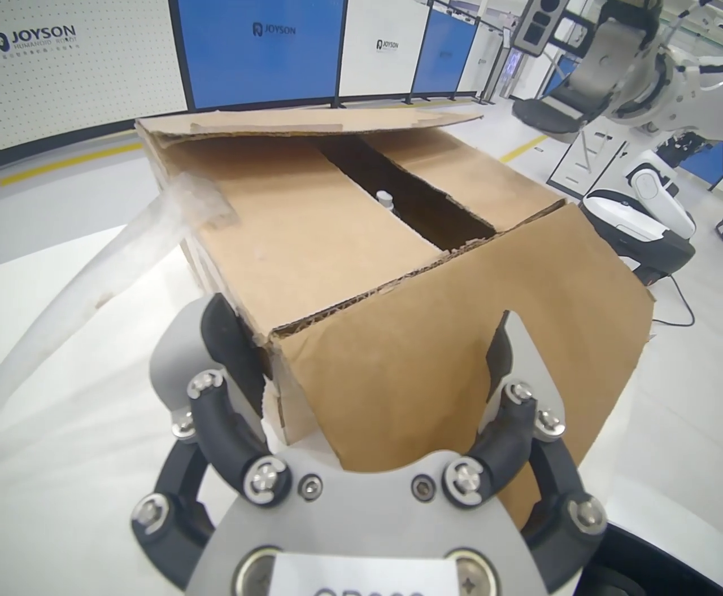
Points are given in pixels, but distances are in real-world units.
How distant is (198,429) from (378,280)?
0.086 metres

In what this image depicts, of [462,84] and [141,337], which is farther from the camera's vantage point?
[462,84]

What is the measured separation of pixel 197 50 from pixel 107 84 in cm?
59.9

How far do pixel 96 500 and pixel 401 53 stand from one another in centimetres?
390.1

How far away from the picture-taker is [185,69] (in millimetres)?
1647

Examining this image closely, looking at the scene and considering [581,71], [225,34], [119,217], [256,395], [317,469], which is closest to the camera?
[317,469]

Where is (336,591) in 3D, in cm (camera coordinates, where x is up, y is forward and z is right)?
(-5.3, 4.5, -0.5)

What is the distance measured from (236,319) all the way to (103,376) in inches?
8.76

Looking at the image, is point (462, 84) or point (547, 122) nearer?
point (547, 122)

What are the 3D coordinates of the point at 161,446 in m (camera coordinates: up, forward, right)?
(-0.117, 0.203, -0.162)

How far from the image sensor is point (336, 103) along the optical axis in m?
2.652

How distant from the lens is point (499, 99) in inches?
167.10

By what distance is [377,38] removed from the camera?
98.60 inches

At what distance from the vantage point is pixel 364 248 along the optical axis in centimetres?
14.0

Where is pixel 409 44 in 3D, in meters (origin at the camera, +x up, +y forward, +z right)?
(2.770, 2.805, 0.460)

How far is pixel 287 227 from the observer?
0.144 m

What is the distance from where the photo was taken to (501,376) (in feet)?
0.311

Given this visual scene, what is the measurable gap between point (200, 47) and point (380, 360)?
2505 mm

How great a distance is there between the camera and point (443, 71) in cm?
342.9

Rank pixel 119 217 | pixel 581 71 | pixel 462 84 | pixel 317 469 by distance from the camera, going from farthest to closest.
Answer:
pixel 462 84
pixel 119 217
pixel 581 71
pixel 317 469

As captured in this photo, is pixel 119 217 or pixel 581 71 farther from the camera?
pixel 119 217

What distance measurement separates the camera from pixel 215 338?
3.58 inches

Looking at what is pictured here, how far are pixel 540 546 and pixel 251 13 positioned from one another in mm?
2729
